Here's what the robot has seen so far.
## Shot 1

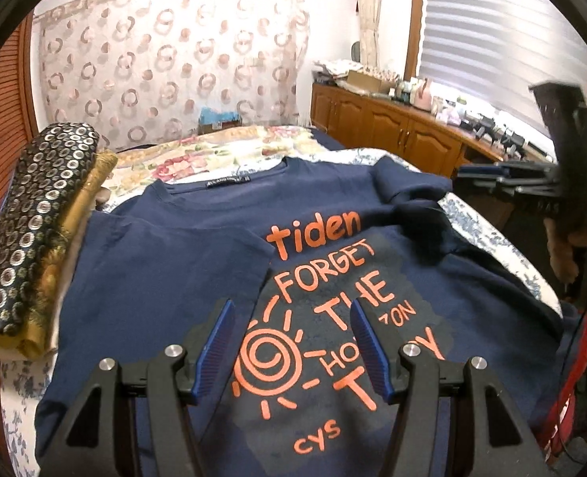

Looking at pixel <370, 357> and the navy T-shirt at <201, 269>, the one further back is the navy T-shirt at <201, 269>.
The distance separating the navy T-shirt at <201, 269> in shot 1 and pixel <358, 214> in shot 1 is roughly 160 millimetres.
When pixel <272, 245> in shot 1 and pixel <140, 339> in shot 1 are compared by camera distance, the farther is pixel <272, 245> in shot 1.
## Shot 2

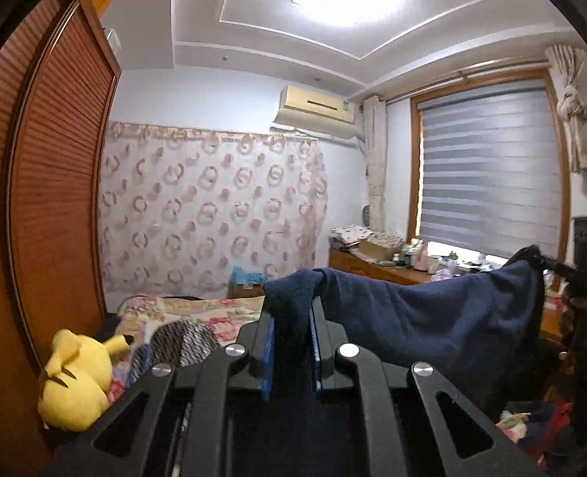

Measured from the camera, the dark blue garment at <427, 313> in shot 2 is 166 millimetres away.
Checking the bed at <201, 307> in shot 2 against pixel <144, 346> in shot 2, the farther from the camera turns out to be the bed at <201, 307> in shot 2.
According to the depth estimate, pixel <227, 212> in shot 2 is 2180 millimetres from the camera.
